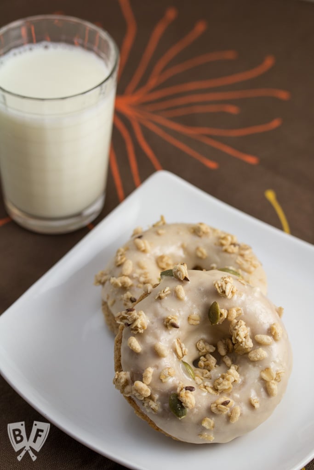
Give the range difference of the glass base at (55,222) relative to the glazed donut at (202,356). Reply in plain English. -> It's 110 mm deeper.
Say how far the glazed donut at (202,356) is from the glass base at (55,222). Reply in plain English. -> Just about 155 mm.
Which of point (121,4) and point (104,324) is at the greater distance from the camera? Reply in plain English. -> Point (121,4), it's more distant.
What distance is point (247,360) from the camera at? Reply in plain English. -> Point (247,360) sits about 416 mm away.
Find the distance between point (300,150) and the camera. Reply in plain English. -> The depth is 620 mm.
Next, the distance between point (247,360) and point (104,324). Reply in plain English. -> Just about 90 mm.
